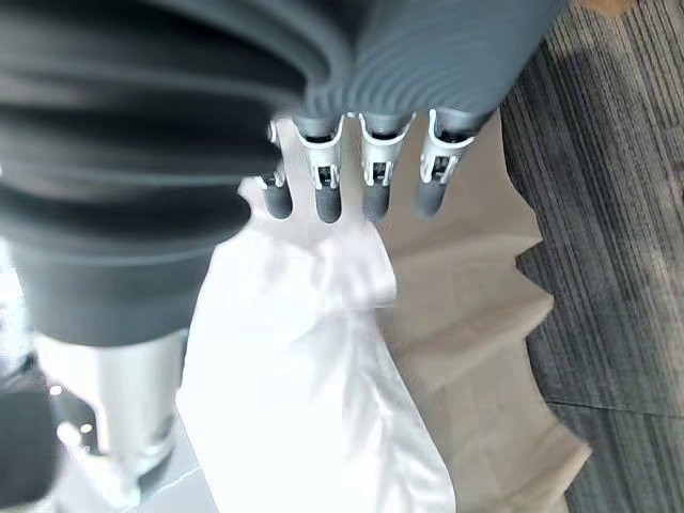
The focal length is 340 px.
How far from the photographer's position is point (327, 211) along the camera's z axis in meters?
0.185

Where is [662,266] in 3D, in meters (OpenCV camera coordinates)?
(0.474, -0.009, 0.475)

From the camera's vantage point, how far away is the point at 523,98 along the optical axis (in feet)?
1.723

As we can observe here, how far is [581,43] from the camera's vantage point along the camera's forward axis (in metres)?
0.454

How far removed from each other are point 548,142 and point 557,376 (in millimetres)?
420

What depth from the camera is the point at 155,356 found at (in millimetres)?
67

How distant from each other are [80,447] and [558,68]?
25.56 inches

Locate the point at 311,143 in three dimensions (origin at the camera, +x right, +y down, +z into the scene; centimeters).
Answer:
(-0.6, -5.4, 14.3)

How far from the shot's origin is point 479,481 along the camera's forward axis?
368 mm

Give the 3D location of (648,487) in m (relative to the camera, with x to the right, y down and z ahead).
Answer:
(0.566, 0.378, 0.581)

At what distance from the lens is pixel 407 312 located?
36.1cm

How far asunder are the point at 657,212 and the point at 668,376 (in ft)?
0.843

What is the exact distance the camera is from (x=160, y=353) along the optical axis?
6.8 cm

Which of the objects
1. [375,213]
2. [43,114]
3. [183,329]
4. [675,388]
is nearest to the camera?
[43,114]

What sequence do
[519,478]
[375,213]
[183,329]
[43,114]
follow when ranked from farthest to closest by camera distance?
[519,478], [375,213], [183,329], [43,114]

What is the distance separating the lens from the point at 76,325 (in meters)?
0.056

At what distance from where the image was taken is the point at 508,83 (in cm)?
8.4

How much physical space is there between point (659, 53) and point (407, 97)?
0.565 metres

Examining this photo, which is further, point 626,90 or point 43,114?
point 626,90

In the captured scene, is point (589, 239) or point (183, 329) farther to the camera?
point (589, 239)

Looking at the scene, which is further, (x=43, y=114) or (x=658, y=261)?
(x=658, y=261)

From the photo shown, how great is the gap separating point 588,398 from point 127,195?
0.784 m
